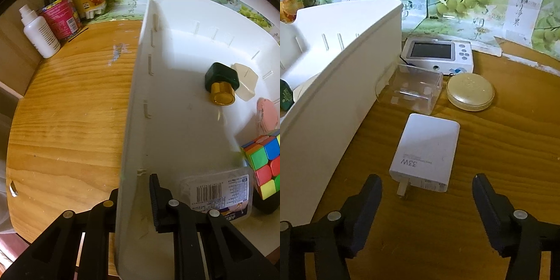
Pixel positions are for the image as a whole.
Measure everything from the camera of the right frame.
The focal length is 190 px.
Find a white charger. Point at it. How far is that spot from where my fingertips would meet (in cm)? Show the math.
Where the fingertips would meet: pixel (429, 180), depth ~ 12.9 cm
White charger: pixel (425, 154), depth ~ 15.1 cm
Ahead = object depth - fingertip depth = 15.1 - 12.9 = 2.2 cm
Right of the fingertips ~ -0.3 cm
Down from the fingertips ~ -1.6 cm
Distance = sqrt(ahead**2 + right**2 + down**2) = sqrt(2.2**2 + (-0.3)**2 + (-1.6)**2) = 2.7 cm
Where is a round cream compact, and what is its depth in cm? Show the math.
Location: (469, 91)
Edges: (447, 84), (493, 99)
Size in pixels = sqrt((493 - 447)**2 + (99 - 84)**2) = 48 px
Physical size ~ 5.5 cm
Depth = focal length * physical size / size in pixels = 190 * 5.5 / 48 = 21.8 cm
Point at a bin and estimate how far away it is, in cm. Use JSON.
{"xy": [317, 126], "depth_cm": 12.1}
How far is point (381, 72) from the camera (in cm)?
20.0
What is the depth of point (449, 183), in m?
0.16
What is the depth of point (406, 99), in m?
0.21
